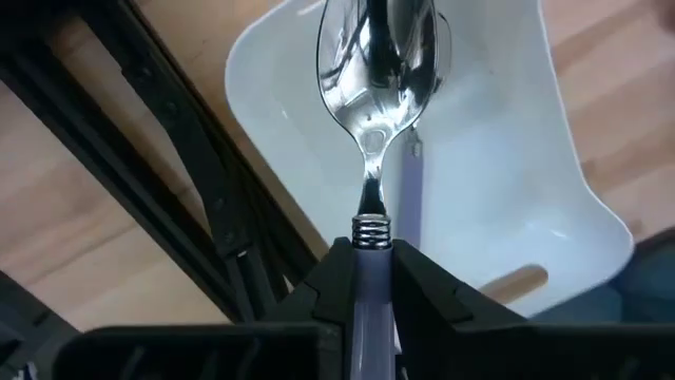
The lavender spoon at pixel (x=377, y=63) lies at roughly 10cm from the camera.
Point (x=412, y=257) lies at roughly 9cm from the camera.
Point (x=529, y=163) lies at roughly 24cm from the camera.
